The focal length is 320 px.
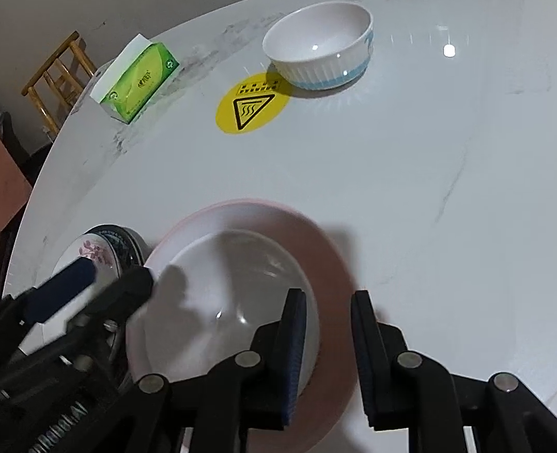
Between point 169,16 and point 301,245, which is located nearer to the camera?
point 301,245

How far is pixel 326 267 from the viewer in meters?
0.15

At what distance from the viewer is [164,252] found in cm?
19.0

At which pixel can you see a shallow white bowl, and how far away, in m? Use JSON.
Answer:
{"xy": [228, 296], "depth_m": 0.194}

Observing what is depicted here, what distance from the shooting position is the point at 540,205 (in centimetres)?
18.1

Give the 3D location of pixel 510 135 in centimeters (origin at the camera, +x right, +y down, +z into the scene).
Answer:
(19.7, -7.8, 21.0)

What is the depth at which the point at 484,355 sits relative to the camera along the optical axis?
165mm

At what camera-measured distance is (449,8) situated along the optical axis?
30.1cm

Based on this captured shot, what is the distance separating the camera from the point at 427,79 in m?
0.27

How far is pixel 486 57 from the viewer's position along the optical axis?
0.25m

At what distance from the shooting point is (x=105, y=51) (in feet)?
3.97

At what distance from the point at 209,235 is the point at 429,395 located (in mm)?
151

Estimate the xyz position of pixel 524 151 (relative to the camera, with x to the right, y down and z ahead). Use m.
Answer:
(0.202, -0.062, 0.200)

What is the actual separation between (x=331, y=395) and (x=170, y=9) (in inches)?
54.74

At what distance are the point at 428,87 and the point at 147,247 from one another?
33.2 centimetres

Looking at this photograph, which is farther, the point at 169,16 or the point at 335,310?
the point at 169,16

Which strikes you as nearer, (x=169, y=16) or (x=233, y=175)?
(x=233, y=175)

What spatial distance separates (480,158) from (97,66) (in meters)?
1.73
